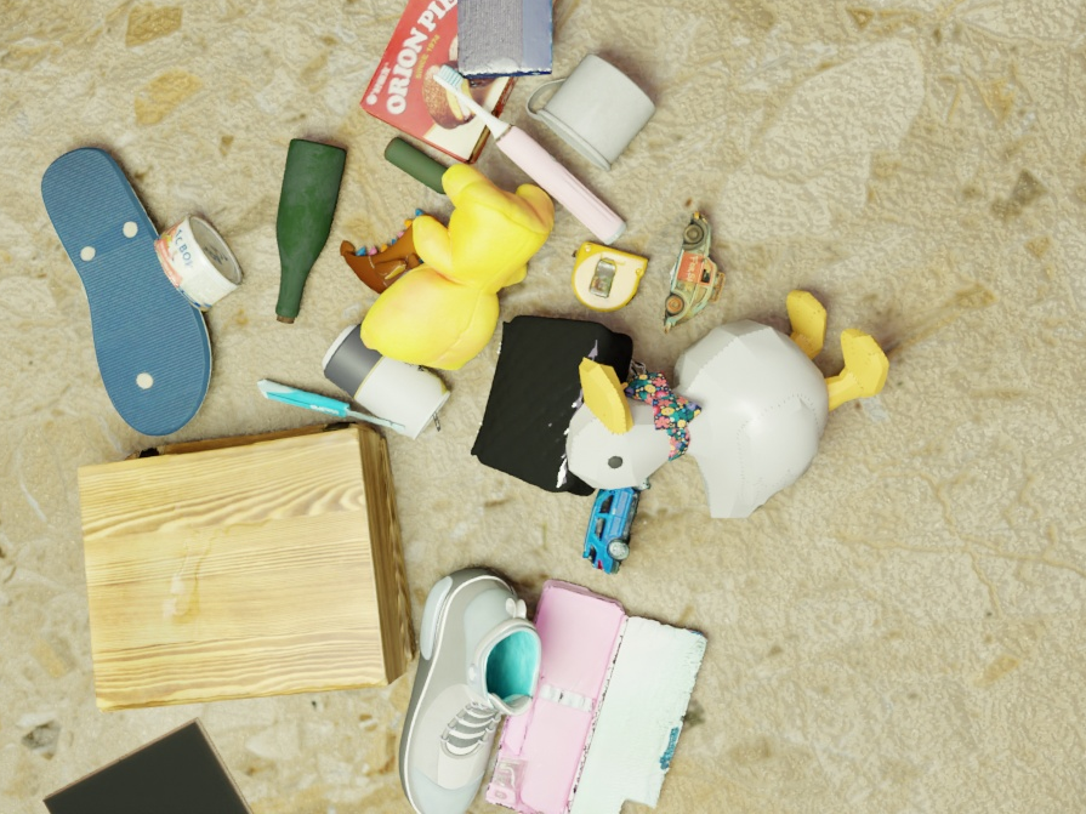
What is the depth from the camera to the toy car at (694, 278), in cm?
99.5
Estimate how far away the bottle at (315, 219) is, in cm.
106.3
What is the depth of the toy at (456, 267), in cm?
99.4
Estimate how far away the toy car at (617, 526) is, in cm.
102.9
